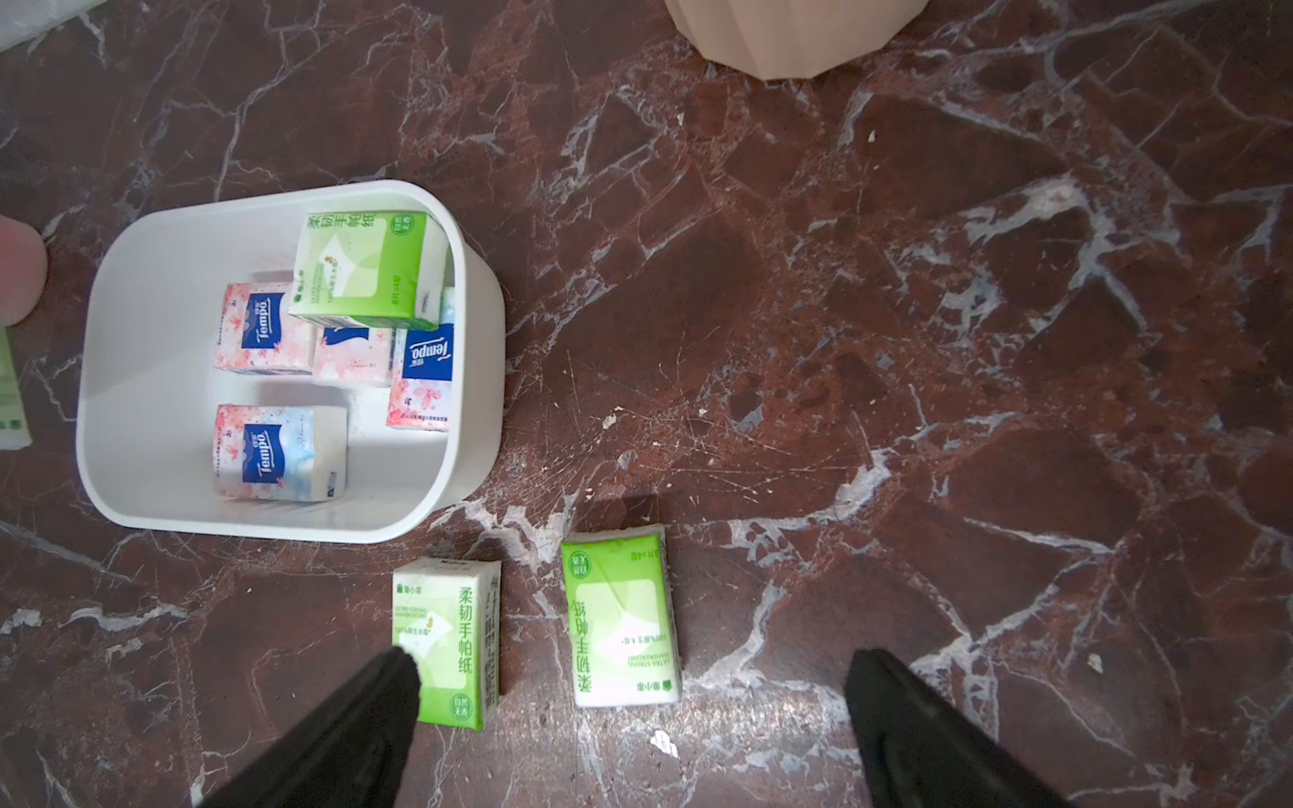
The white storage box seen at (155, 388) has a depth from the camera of 28.5 centimeters.
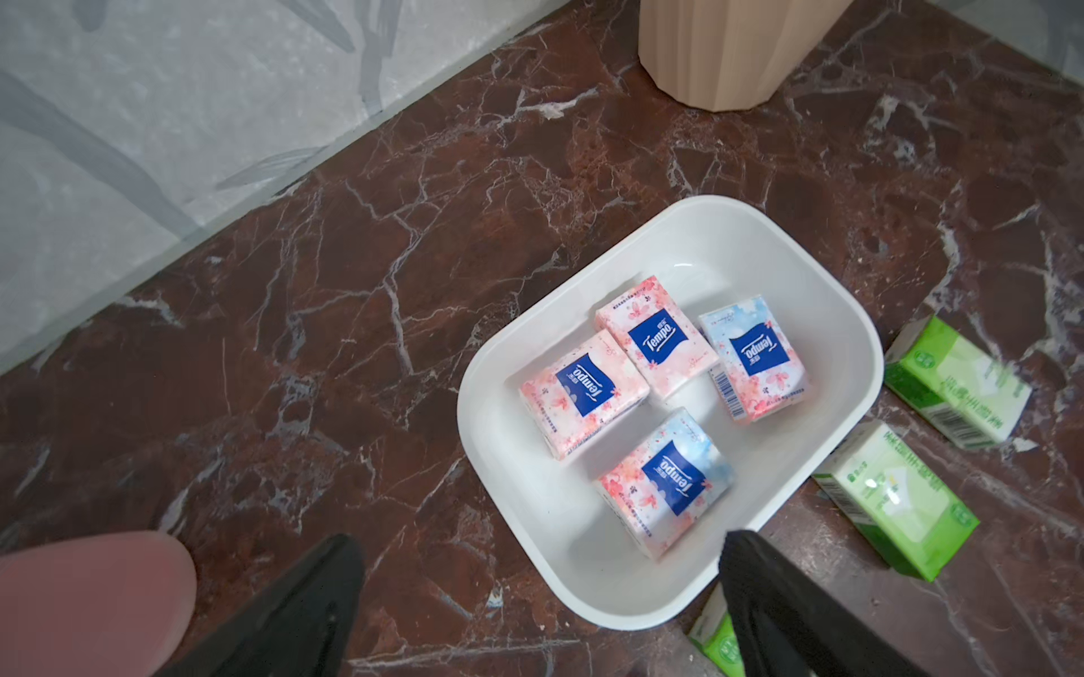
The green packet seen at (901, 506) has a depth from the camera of 23.3 centimeters.
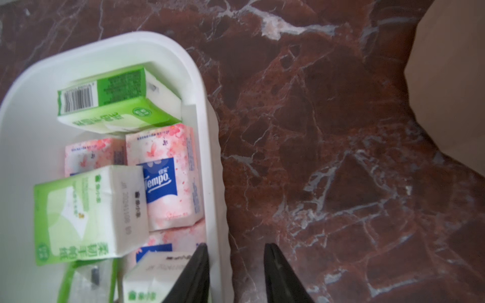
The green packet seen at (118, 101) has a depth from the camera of 11.8 centimeters.
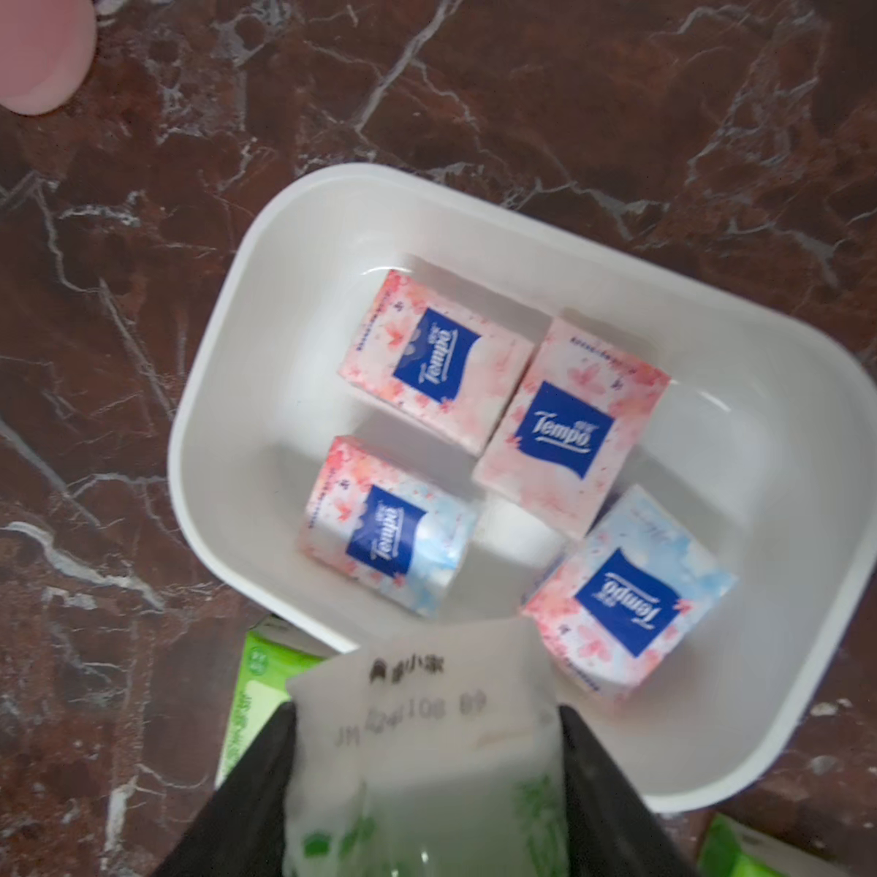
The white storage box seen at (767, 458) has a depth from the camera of 20.9 centimeters.
